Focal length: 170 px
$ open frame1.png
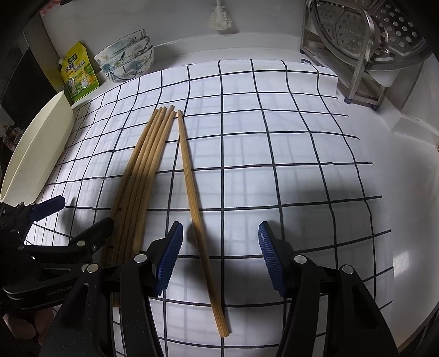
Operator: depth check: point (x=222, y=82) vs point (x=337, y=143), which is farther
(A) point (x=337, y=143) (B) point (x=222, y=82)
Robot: B
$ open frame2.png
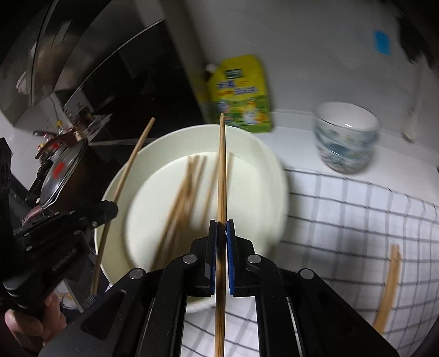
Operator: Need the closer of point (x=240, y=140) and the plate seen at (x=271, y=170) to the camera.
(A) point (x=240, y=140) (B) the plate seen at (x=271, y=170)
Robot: B
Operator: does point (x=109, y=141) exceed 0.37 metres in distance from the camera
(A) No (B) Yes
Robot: B
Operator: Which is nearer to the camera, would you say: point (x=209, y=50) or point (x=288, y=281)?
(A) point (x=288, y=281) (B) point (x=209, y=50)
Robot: A
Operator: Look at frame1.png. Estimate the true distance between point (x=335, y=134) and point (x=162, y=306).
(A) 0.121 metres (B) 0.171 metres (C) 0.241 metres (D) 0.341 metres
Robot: C
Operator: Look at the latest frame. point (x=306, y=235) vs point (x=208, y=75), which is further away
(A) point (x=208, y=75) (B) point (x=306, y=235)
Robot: A
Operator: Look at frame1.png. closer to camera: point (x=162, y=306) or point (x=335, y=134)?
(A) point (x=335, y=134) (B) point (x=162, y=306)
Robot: B
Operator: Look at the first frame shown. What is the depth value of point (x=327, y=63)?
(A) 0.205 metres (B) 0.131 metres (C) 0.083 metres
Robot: A
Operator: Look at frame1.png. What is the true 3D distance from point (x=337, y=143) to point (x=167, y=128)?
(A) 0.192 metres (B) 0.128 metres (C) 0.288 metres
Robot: A
